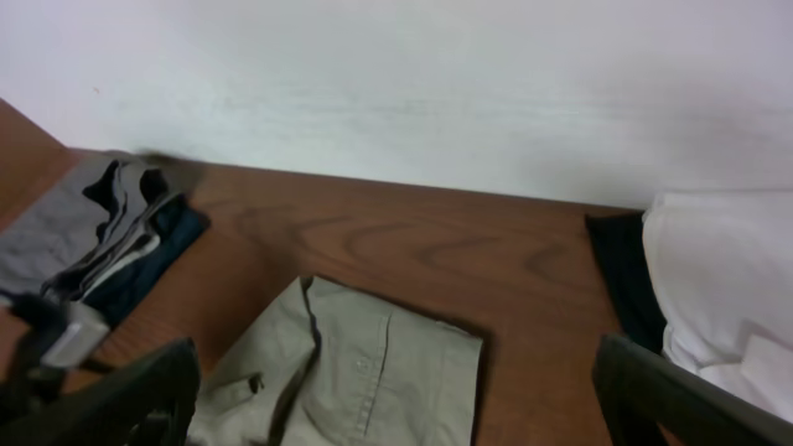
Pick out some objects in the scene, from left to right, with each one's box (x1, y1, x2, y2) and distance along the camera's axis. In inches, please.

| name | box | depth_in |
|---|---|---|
| grey folded clothing | [0, 152, 178, 301] | 25.1 |
| dark navy folded cloth | [82, 197, 209, 328] | 25.6 |
| grey-green folded garment | [188, 278, 482, 446] | 18.5 |
| dark navy folded cloth | [585, 213, 667, 354] | 17.8 |
| white cloth | [643, 191, 793, 416] | 15.2 |

